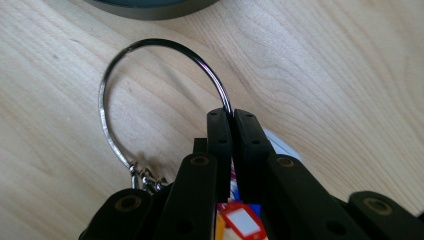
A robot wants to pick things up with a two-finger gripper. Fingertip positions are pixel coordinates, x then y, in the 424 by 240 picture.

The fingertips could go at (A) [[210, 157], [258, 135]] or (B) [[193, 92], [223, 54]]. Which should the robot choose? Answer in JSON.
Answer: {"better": "B", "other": "misses"}

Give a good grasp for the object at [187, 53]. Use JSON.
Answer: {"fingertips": [[178, 93], [226, 37]]}

